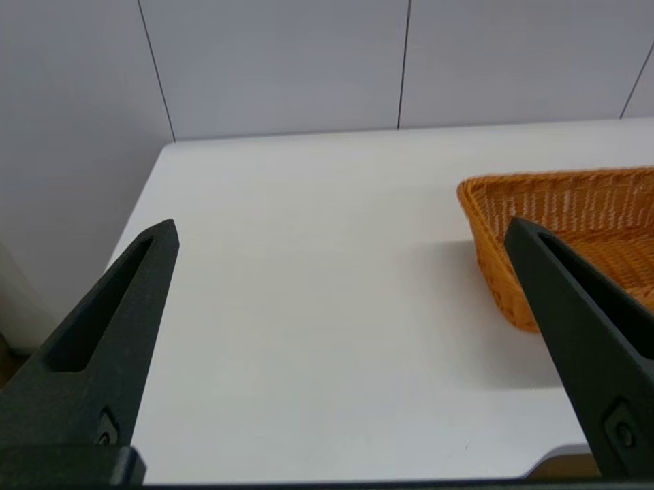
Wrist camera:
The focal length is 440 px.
which of the counter located at (x=295, y=286) and pixel (x=166, y=115) does the camera see from farther away Answer: pixel (x=166, y=115)
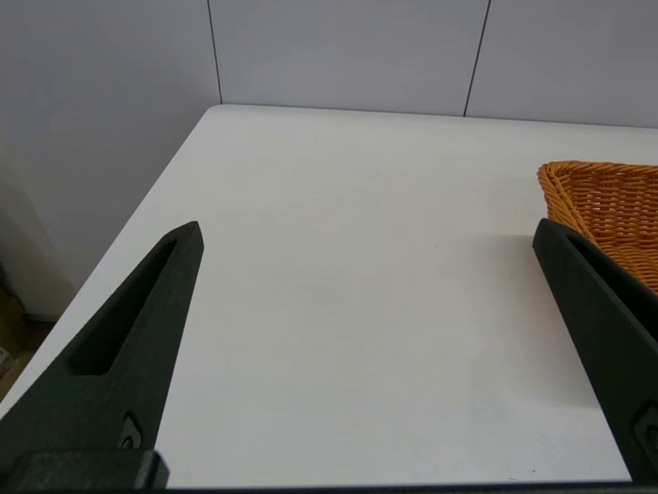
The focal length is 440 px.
which of pixel (x=78, y=109) and pixel (x=81, y=230) does the camera see from farther away Answer: pixel (x=81, y=230)
